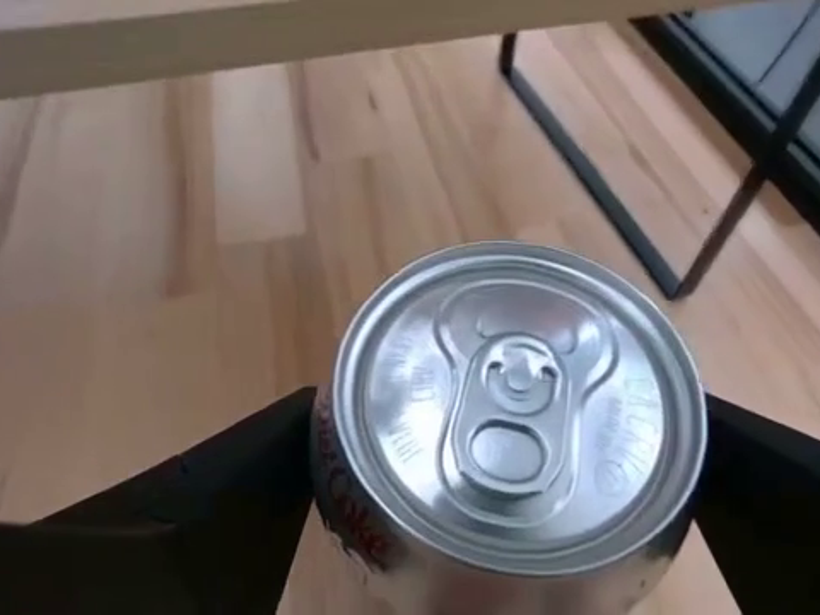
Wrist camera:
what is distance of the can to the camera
approx. 8 cm

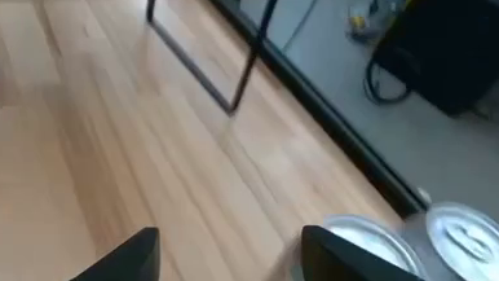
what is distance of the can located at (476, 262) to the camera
approx. 20 cm

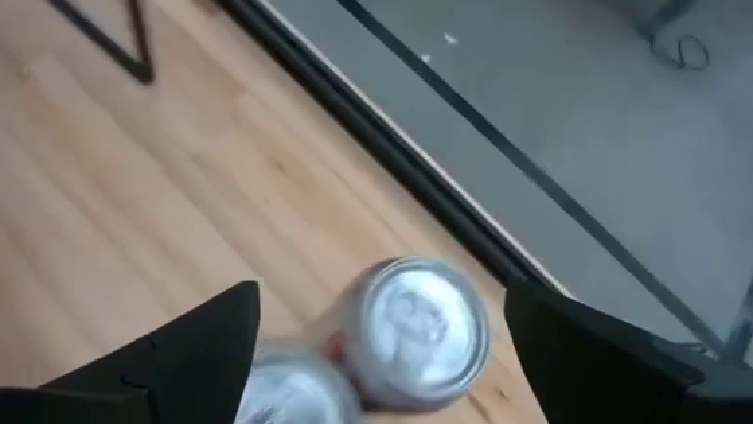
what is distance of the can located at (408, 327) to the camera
approx. 17 cm

